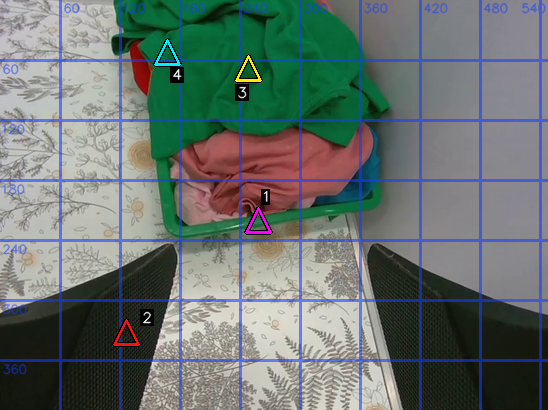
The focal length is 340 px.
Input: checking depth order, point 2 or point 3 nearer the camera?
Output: Point 2 is nearer the lens.
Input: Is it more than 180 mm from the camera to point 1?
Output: Yes
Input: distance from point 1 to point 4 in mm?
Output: Roughly 186 mm in a straight line.
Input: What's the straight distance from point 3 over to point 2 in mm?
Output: They're about 272 mm apart.
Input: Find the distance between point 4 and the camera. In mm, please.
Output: Its depth is about 318 mm.
